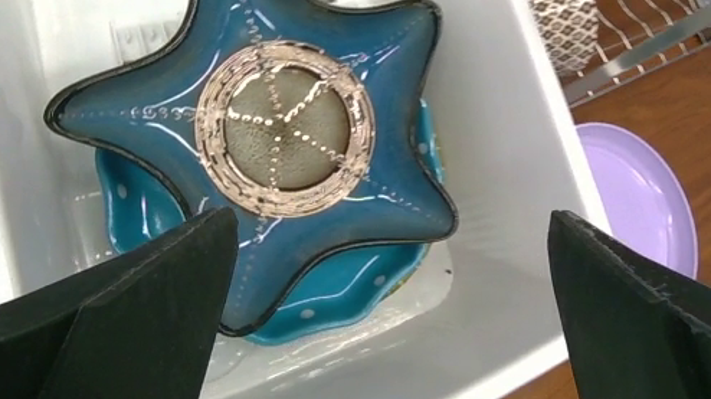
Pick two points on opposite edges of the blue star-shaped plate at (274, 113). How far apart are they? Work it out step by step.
Real size ≈ 18.1 cm
Opposite edges: (180, 205), (424, 0)
Size in the image = √((424 - 180)² + (205 - 0)²) = 319 px
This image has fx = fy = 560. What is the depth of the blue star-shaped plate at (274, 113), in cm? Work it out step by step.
Depth = focal length × real size / size in the image = 560 × 18.1 / 319 = 31.8 cm
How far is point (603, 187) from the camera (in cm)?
53.1
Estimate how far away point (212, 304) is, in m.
0.130
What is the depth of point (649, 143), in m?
0.588
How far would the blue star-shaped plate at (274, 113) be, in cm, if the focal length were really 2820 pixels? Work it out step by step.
Depth = focal length × real size / size in the image = 2820 × 18.1 / 319 = 160.0 cm
